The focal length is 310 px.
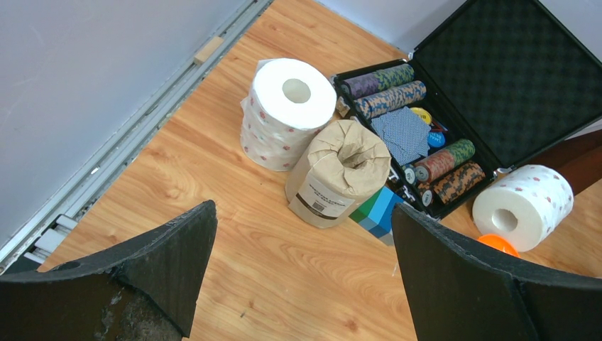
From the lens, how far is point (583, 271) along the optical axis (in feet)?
1.859

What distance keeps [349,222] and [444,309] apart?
0.362 metres

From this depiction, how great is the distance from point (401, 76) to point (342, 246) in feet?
1.157

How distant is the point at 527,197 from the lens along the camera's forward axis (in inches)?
17.67

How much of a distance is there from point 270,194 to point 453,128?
38.6cm

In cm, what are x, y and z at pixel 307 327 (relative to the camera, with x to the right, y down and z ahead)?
(0.1, 18.6, 36.8)

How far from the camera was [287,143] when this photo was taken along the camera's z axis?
38.9cm

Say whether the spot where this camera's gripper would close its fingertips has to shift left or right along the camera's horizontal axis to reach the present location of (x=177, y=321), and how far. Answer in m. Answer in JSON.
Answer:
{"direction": "left", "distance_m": 0.043}

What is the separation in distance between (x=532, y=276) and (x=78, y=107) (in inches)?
17.30

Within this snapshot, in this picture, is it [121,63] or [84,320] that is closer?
[84,320]

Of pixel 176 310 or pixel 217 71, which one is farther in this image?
pixel 217 71

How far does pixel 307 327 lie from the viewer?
0.369m

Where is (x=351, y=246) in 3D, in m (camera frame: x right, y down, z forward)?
(0.064, 0.105, 0.437)

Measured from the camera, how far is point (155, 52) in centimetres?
44.5

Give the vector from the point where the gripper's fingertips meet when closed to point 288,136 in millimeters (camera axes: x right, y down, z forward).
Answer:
(-21, -62, 227)

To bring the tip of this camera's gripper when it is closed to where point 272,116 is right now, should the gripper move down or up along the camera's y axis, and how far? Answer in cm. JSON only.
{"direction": "up", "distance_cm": 8.3}

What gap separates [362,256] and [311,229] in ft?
0.273

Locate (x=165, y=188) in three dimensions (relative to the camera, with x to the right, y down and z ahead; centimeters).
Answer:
(-18.0, 1.9, 39.0)

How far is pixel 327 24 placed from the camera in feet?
2.165

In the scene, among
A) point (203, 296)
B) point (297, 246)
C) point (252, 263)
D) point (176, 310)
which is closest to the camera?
point (176, 310)

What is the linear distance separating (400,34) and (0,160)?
2.356 ft

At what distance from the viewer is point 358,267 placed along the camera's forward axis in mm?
426

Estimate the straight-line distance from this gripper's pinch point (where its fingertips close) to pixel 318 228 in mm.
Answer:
291

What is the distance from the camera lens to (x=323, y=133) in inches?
14.21

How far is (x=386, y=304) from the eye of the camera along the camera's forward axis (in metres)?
0.415

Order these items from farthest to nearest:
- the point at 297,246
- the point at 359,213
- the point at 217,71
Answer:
the point at 217,71
the point at 359,213
the point at 297,246

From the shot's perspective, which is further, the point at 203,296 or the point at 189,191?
the point at 189,191
